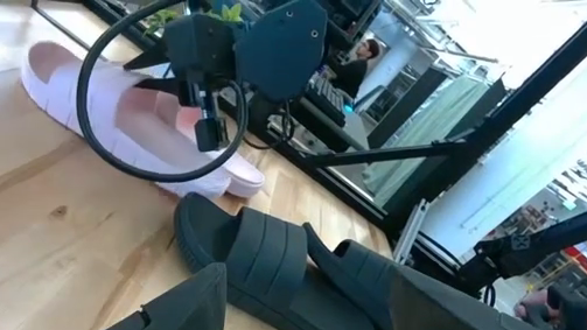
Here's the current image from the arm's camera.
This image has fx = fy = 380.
1. If x-coordinates increased from the right edge toward the left edge, would the slide @ (148, 123) have a higher x-coordinate than the black slides @ (282, 273)?
Yes.
2. If the camera had to face the slide @ (148, 123) squarely, which way would it rotate, right or left?
Left.
